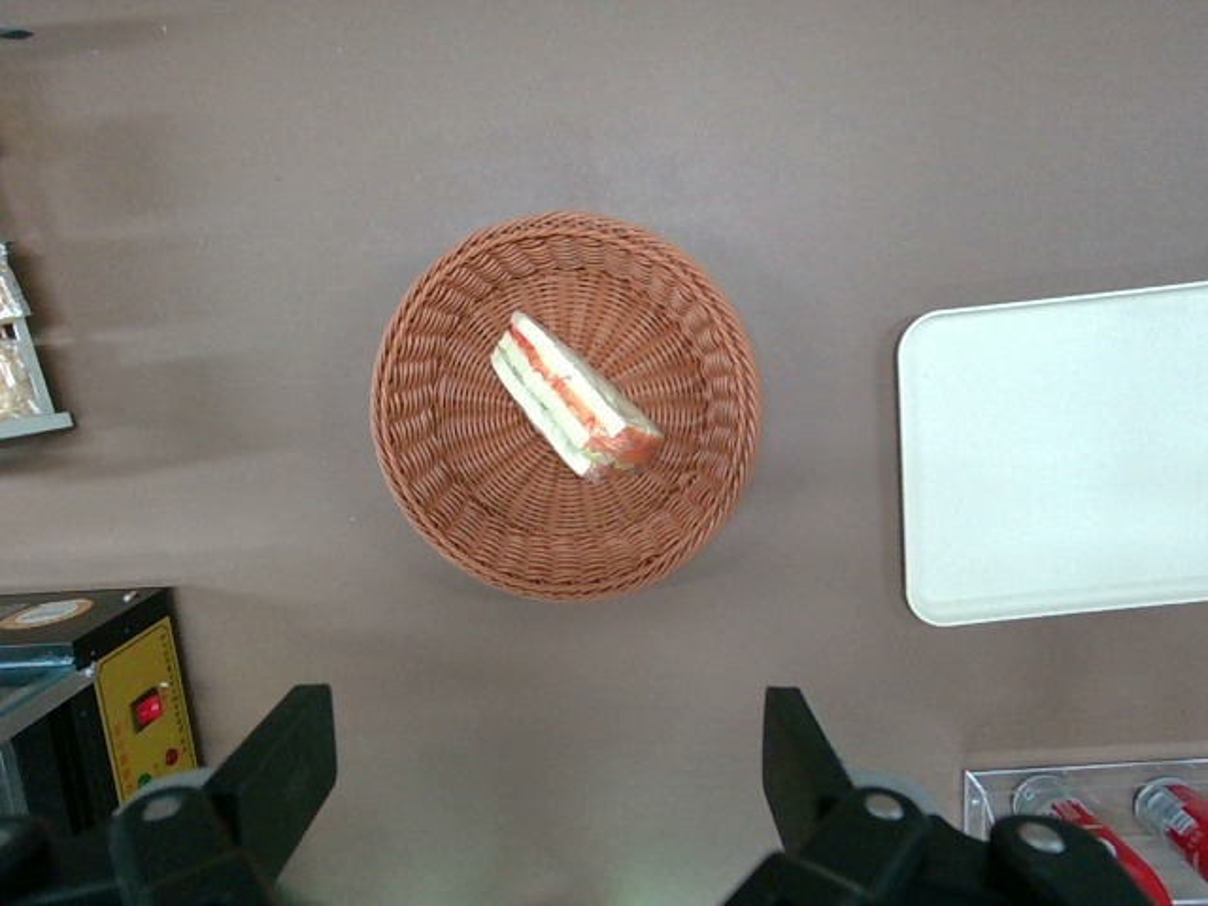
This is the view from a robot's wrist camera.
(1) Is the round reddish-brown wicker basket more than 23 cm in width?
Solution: Yes
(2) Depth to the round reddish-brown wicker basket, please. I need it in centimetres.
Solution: In camera coordinates, the round reddish-brown wicker basket has a depth of 59.5 cm.
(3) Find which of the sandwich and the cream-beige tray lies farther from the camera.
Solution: Checking the sandwich against the cream-beige tray, the farther from the camera turns out to be the cream-beige tray.
